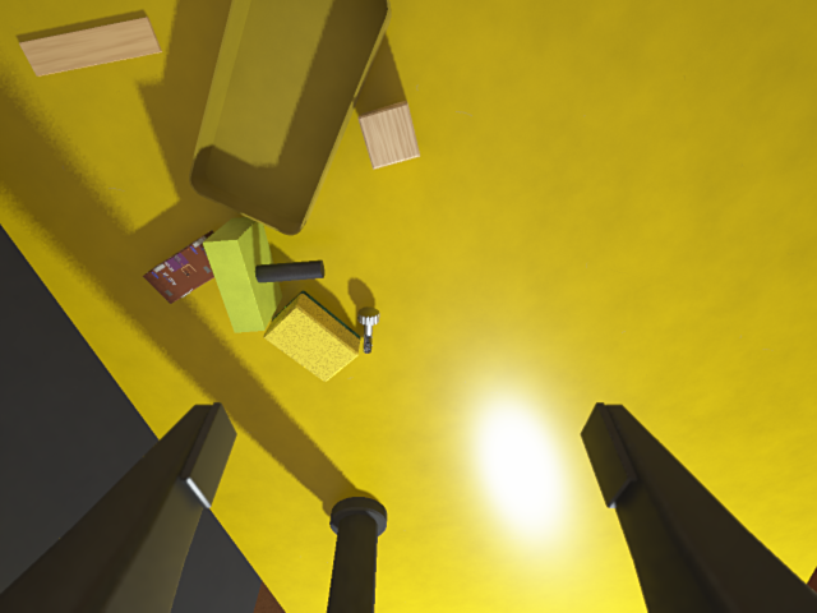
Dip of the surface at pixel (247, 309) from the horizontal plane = 0 deg
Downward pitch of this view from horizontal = 60 deg
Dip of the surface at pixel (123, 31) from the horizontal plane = 0 deg
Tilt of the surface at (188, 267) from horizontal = 0 deg
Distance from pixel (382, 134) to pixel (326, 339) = 21.3 cm
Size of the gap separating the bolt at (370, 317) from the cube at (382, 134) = 15.7 cm
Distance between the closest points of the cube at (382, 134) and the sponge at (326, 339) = 15.9 cm
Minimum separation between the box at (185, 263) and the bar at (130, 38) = 14.9 cm
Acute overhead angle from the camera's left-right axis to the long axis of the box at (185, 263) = 30 deg
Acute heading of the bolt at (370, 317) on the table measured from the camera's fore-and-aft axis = 6 deg
